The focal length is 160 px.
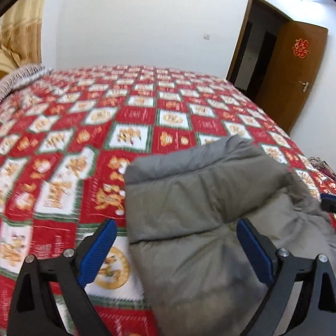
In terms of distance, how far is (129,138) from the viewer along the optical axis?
1.022 feet

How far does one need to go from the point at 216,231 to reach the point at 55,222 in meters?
0.20

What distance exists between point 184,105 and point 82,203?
1.342 feet

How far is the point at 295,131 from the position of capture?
1636mm

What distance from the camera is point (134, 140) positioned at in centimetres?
31.0

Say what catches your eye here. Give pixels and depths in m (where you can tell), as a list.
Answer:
- striped pillow (15, 80)
- grey padded jacket (205, 207): 0.139 m
- brown door (290, 75): 1.443 m

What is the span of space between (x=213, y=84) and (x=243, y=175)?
84.5cm

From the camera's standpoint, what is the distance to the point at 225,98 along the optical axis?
63.6 centimetres

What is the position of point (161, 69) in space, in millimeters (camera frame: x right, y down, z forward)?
(-54, -692, 967)

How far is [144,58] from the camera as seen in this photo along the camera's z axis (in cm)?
163.5

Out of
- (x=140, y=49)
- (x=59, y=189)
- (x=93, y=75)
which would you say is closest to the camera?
(x=59, y=189)

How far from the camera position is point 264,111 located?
2169mm

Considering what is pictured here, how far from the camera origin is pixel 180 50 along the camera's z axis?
1.60 meters

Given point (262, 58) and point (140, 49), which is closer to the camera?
point (140, 49)

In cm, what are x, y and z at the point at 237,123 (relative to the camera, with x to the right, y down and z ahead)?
(21.5, -14.1, 45.4)

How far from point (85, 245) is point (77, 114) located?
1.374 feet

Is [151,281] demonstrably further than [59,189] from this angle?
No

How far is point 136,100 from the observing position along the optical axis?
44.8 cm
